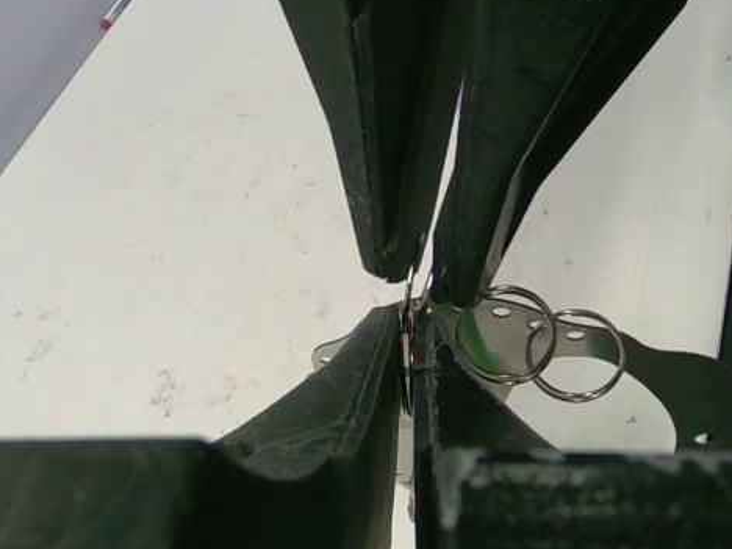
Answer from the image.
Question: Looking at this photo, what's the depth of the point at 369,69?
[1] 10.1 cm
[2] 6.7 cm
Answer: 1

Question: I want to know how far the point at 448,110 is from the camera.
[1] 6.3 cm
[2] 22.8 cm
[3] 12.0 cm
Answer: 3

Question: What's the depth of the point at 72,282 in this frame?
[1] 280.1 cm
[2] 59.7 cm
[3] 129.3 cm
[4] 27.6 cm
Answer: 2

